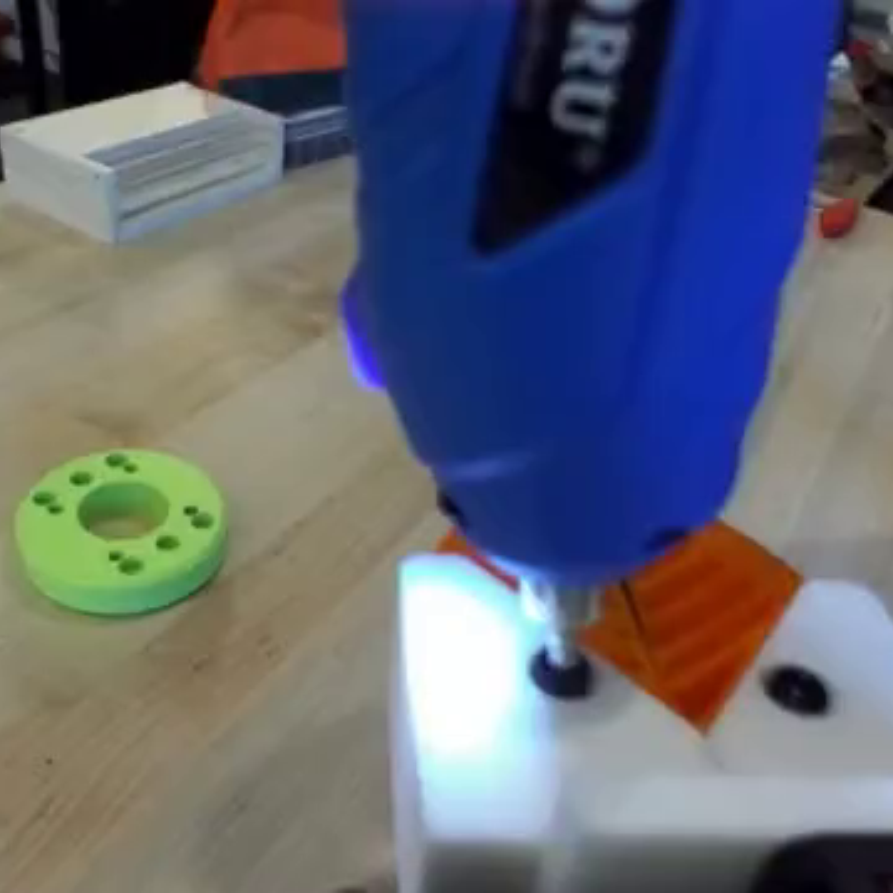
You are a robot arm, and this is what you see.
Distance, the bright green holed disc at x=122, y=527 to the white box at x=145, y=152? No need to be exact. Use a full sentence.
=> The real-world distance between the bright green holed disc at x=122, y=527 and the white box at x=145, y=152 is approximately 346 millimeters.
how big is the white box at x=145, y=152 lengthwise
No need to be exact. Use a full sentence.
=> Lengthwise, the white box at x=145, y=152 comes in at around 215 millimeters.
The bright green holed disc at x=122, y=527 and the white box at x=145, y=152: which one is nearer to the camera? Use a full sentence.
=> Of the bright green holed disc at x=122, y=527 and the white box at x=145, y=152, the shallower in depth is the bright green holed disc.
